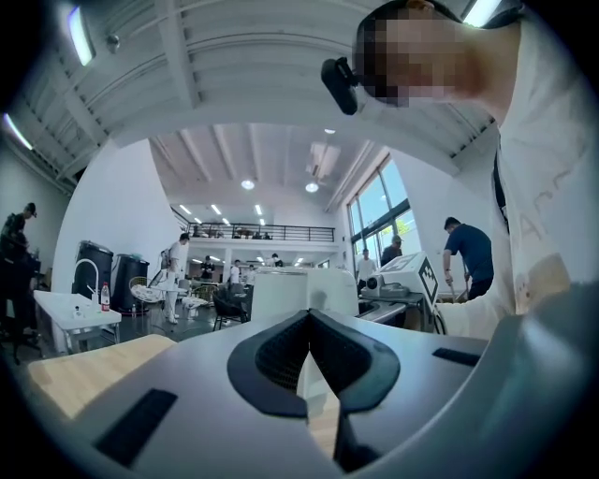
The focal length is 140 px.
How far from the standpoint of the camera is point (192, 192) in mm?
6079

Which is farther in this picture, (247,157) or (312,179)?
(312,179)

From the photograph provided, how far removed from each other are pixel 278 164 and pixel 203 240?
4710 millimetres

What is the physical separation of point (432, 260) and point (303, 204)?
19.254 ft

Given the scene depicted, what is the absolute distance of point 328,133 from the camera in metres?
4.137

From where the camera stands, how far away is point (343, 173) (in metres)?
5.896

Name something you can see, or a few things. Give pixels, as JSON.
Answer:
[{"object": "kettle", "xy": [300, 286]}]

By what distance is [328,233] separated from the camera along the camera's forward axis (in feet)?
22.748

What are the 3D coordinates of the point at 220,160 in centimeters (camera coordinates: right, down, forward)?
(-364.4, -355.2, 523.2)

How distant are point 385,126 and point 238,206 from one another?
682.2 centimetres

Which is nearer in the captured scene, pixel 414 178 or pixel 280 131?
pixel 414 178

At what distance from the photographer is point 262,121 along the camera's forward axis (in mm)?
1180

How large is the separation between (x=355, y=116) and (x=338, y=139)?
3952mm

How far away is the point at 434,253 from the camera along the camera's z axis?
2.246m

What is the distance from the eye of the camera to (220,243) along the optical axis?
5.608m

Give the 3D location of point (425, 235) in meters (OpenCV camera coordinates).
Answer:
(2.619, -0.115, 2.471)

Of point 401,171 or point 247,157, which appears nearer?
point 401,171

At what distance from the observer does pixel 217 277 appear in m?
5.517
